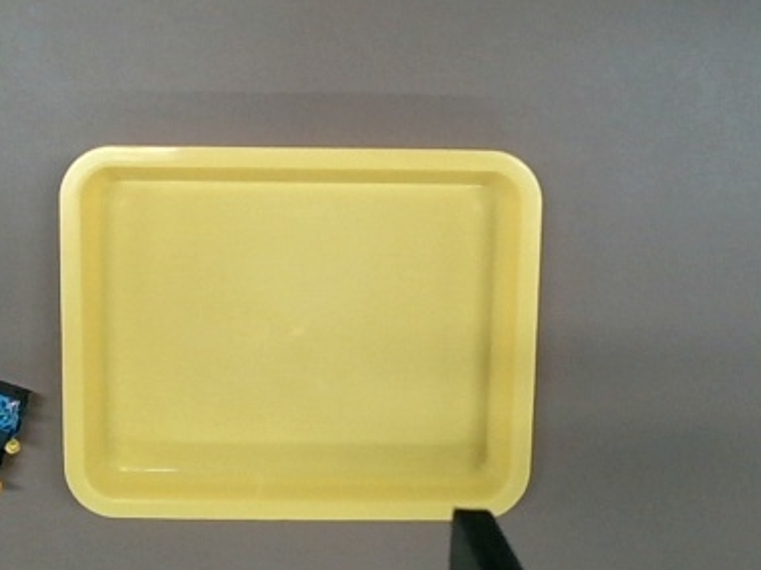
1. Confirm or deny: the yellow tray is wider than 9 in. Return a boolean.
true
2. Estimate the camera's range to the yellow tray. Give it in inches.
The depth is 21.3 in.
